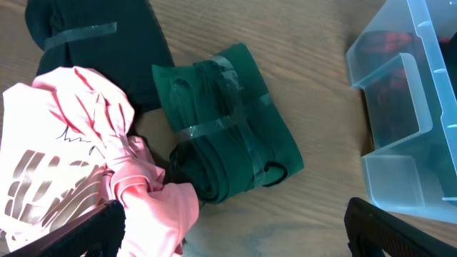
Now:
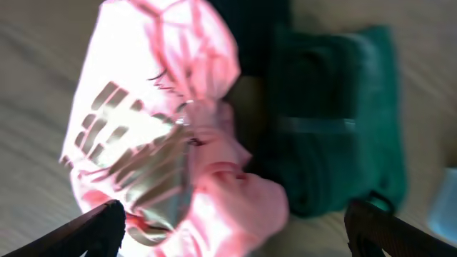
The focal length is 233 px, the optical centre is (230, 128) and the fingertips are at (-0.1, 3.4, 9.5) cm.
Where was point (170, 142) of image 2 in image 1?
[89, 180]
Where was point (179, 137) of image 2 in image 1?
[95, 173]
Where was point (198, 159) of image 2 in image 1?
[113, 184]
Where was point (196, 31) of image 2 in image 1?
[87, 90]
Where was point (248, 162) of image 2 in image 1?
[162, 175]
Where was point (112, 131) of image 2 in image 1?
[37, 189]
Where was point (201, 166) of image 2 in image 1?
[115, 188]
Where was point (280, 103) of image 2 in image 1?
[174, 122]
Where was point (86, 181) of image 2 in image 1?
[20, 239]
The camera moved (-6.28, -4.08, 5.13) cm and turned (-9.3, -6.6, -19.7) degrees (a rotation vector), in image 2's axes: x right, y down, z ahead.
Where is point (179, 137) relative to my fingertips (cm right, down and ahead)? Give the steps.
Match in image 1: (95, 173)
Lens distortion: small
With the camera's turn undone = (95, 173) rotated by (9.3, 6.6, 19.7) degrees = (128, 93)
Disparity in x = 128 - 179 = -51 px
Pixels from centre = 128 - 230 = -102 px
Depth = (focal length × move right - pixels from centre × move ahead) / disparity = (233 × (-6.28) - (-102) × 5.13) / (-51) = (-1463.24 - (-523.26)) / (-51) = -939.98 / (-51) = 18.4 cm
Right of the camera = (x - centre x) × depth / focal length = (179 - 230) × 18.4 / 233 = -4.0 cm
Down from the camera = (y - centre y) × depth / focal length = (137 - 128) × 18.4 / 233 = 0.7 cm
Offset = (right, down, depth) - fingertips = (-4.0, 0.7, 18.4) - (-0.1, 3.4, 9.5) = (-3.9, -2.7, 8.9) cm
Between the fingers? no
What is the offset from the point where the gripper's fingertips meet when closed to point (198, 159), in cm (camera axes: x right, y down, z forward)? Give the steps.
Match in image 1: (113, 184)
Lens distortion: small
With the camera's turn undone = (113, 184) rotated by (9.3, 6.6, 19.7) degrees = (141, 109)
Disparity in x = 141 - 198 = -57 px
Pixels from centre = 141 - 230 = -89 px
Depth = (focal length × move right - pixels from centre × move ahead) / disparity = (233 × (-6.28) - (-89) × 5.13) / (-57) = (-1463.24 - (-456.57)) / (-57) = -1006.67 / (-57) = 17.7 cm
Right of the camera = (x - centre x) × depth / focal length = (198 - 230) × 17.7 / 233 = -2.4 cm
Down from the camera = (y - centre y) × depth / focal length = (159 - 128) × 17.7 / 233 = 2.4 cm
Offset = (right, down, depth) - fingertips = (-2.4, 2.4, 17.7) - (-0.1, 3.4, 9.5) = (-2.3, -1.0, 8.2) cm
Between the fingers? no
